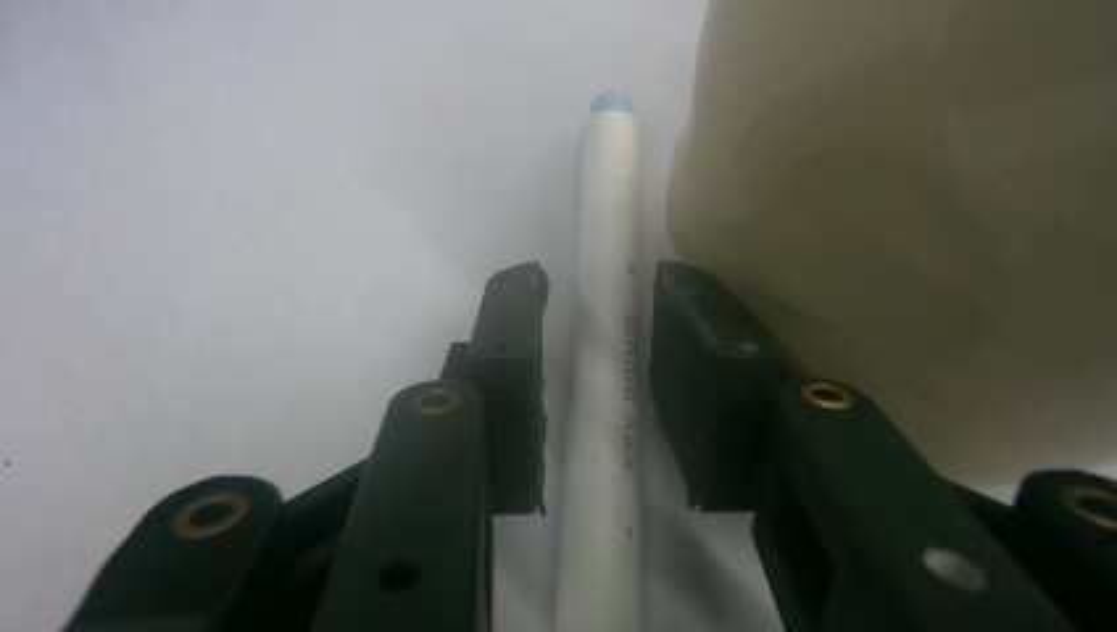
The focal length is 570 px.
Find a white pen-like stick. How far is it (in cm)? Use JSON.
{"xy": [599, 533], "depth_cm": 7.9}
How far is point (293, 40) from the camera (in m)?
0.151
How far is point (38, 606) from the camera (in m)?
0.088
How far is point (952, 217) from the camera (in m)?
0.056
